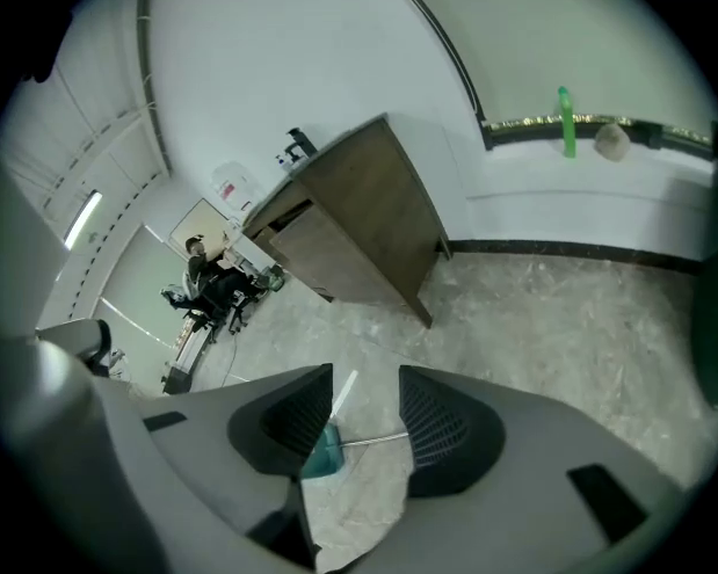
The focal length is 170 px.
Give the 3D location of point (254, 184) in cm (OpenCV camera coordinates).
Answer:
(-93.8, -91.0, 130.8)

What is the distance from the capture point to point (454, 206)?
68.2 centimetres

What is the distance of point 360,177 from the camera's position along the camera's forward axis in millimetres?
443

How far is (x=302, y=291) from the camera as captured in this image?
1716mm

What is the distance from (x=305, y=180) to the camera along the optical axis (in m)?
0.34

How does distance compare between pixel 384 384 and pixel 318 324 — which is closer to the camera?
pixel 384 384

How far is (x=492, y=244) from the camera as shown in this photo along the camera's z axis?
2.353 ft

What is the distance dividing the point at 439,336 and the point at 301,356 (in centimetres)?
90.9

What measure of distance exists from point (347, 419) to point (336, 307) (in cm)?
71.4

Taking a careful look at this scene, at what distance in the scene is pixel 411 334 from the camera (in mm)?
789

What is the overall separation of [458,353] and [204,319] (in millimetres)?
3903

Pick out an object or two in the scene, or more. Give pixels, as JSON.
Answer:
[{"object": "dustpan", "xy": [324, 453]}]

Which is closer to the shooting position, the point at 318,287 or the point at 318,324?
the point at 318,287

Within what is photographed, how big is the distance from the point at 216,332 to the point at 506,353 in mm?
4388

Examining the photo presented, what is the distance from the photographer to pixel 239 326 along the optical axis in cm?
226.0

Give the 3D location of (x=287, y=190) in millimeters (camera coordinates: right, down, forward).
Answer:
(-177, -235, 381)

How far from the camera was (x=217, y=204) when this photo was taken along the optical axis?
7.805ft

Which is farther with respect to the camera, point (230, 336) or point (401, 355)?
point (230, 336)
